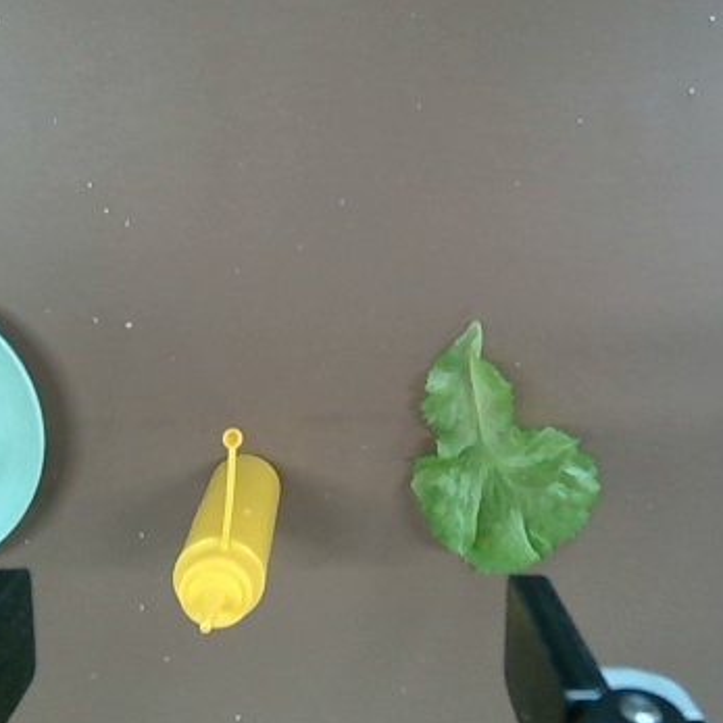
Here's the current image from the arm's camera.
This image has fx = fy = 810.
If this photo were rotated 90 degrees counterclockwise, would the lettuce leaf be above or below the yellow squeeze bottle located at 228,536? above
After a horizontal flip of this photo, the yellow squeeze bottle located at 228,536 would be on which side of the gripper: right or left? right
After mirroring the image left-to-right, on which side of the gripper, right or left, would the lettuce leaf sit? left
